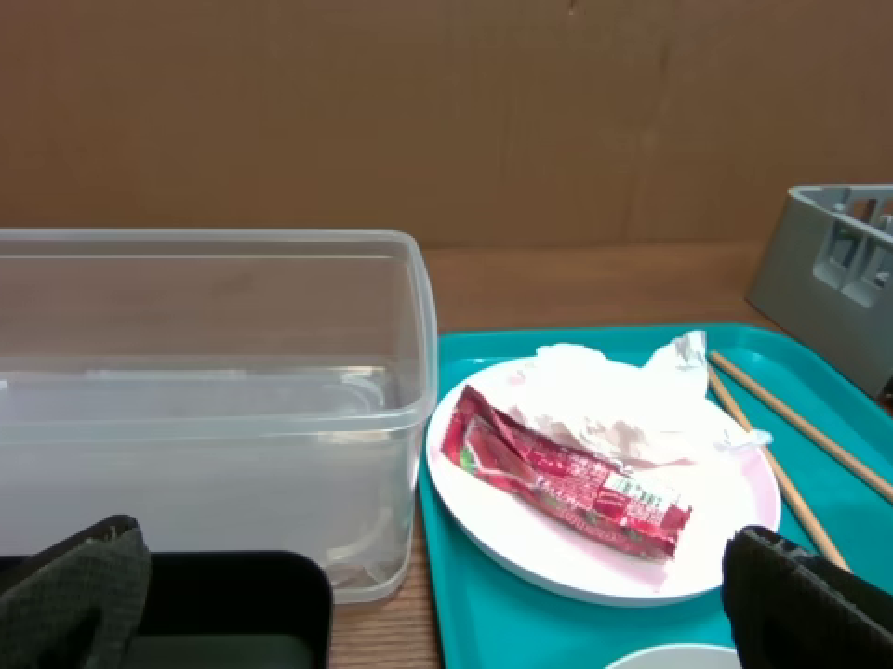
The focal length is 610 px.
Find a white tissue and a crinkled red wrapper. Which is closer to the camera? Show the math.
White tissue: at (629, 411), depth ≈ 36.0 cm
Crinkled red wrapper: at (626, 510), depth ≈ 30.6 cm
Compare the depths: 30.6 < 36.0
Answer: crinkled red wrapper
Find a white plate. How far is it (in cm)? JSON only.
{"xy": [542, 550], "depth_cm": 29.6}
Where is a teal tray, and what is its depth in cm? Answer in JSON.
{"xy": [514, 625], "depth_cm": 26.7}
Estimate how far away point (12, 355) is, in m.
0.39
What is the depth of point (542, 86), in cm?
56.0
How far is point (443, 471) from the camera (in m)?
0.33
